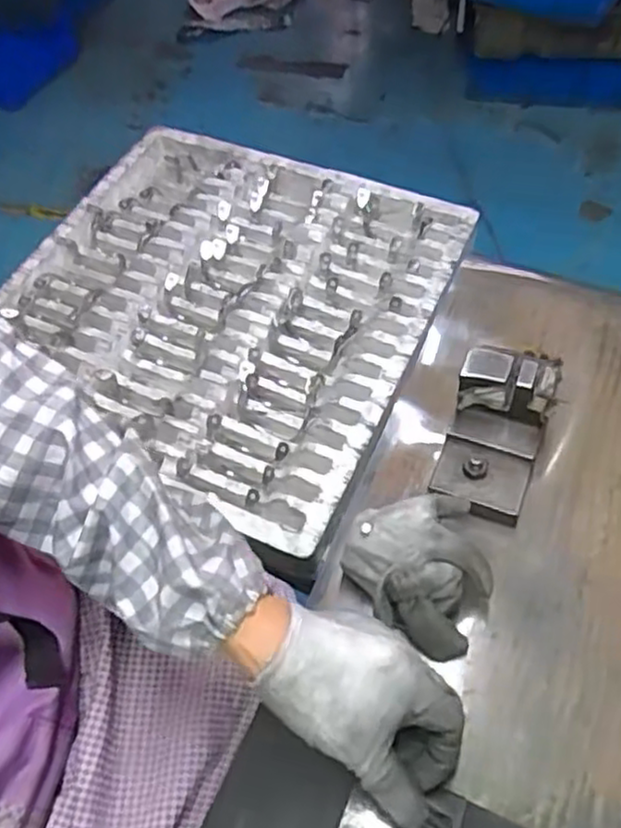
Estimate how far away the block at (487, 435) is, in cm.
47.9
